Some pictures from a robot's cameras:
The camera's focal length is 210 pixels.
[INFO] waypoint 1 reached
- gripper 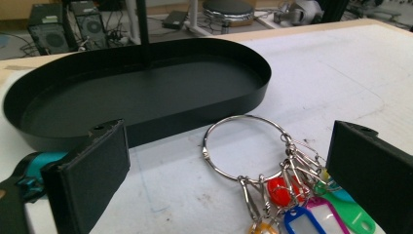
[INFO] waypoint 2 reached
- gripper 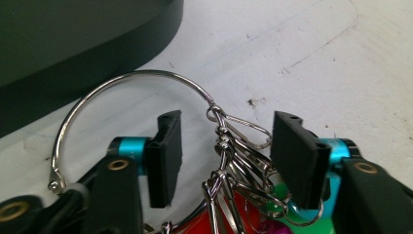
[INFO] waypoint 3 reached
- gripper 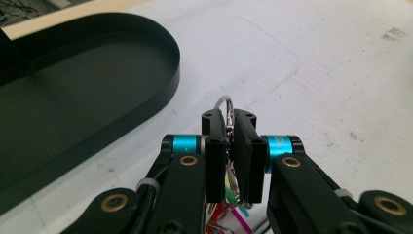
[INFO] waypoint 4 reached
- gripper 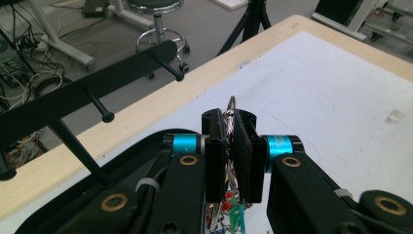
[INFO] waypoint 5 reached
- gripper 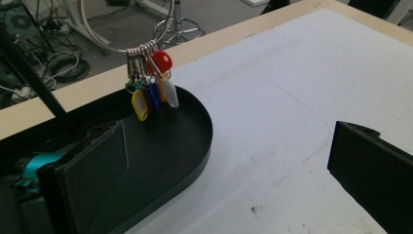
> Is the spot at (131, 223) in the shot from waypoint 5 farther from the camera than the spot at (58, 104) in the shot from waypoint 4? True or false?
True
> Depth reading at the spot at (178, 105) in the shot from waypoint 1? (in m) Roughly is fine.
Roughly 0.26 metres
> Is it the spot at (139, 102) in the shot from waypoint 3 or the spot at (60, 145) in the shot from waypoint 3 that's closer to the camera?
The spot at (60, 145) in the shot from waypoint 3
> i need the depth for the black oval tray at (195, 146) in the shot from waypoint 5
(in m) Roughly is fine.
Roughly 0.27 metres
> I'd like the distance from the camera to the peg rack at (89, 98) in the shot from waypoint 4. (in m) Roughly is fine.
Roughly 0.17 metres
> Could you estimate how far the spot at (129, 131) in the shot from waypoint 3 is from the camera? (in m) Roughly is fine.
Roughly 0.21 metres
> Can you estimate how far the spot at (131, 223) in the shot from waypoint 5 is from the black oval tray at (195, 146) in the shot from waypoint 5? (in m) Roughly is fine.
Roughly 0.11 metres
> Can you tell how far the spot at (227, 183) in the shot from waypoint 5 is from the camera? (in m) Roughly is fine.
Roughly 0.24 metres
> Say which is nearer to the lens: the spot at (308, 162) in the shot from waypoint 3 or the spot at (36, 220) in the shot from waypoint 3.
The spot at (308, 162) in the shot from waypoint 3
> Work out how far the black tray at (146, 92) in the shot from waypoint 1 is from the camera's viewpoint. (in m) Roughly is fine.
Roughly 0.27 metres
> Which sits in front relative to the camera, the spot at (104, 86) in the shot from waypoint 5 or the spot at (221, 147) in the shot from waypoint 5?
The spot at (221, 147) in the shot from waypoint 5
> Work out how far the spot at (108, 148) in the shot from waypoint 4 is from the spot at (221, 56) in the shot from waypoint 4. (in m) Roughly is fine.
Roughly 0.35 metres
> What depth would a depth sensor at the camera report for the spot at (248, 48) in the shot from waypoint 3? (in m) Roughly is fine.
Roughly 0.30 metres
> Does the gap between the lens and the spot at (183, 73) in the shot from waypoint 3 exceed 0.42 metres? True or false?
False
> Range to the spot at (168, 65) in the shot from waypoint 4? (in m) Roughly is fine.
Roughly 0.19 metres
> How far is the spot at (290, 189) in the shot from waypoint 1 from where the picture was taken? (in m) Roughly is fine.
Roughly 0.16 metres
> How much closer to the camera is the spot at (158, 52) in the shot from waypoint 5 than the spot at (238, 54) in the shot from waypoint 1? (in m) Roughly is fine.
0.11 metres
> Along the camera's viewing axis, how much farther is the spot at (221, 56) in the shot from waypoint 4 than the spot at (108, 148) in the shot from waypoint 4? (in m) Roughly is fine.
Roughly 0.18 metres
